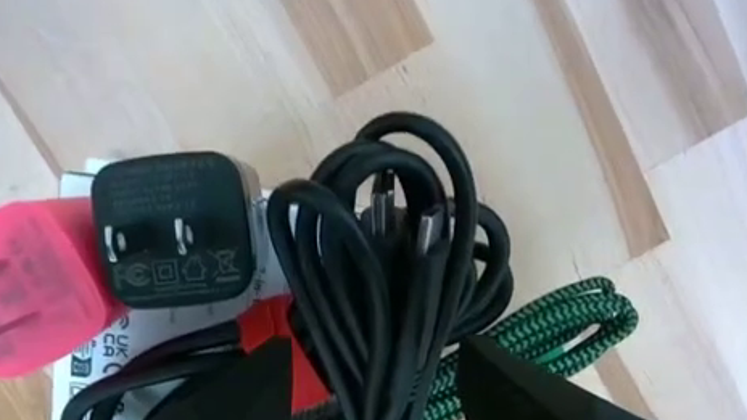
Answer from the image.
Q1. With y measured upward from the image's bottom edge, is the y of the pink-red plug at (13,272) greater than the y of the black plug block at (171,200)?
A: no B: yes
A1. A

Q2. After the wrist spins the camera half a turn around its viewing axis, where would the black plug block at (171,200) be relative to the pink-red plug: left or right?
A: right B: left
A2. B

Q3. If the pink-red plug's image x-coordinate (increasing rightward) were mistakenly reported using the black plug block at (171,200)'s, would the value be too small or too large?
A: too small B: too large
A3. B

